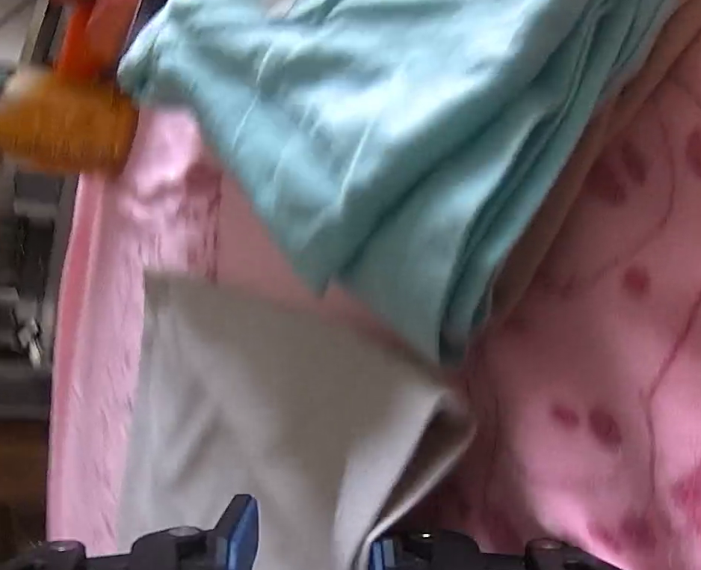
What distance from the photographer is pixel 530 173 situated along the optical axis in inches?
3.67

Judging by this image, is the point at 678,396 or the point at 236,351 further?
the point at 236,351

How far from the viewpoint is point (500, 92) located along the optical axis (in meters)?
0.09

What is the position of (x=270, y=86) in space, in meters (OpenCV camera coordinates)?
(-0.021, -0.056, 0.147)

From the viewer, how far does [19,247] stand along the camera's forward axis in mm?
1985

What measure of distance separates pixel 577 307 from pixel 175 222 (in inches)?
9.85

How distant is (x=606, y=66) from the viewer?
8.5 cm

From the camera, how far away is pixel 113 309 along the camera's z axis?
401 millimetres

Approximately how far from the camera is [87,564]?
0.08 m

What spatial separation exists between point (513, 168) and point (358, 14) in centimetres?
5.9

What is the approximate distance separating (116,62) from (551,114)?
0.39 meters

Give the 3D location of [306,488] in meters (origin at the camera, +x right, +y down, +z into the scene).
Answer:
(-0.013, 0.061, 0.162)

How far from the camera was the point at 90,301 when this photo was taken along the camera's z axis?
0.48m

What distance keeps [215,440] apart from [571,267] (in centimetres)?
15.8

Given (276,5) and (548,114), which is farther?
(276,5)

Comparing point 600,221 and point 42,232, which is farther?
point 42,232

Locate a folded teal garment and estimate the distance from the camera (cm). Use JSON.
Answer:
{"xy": [372, 84], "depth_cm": 11.9}

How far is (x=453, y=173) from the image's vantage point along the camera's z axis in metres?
0.10
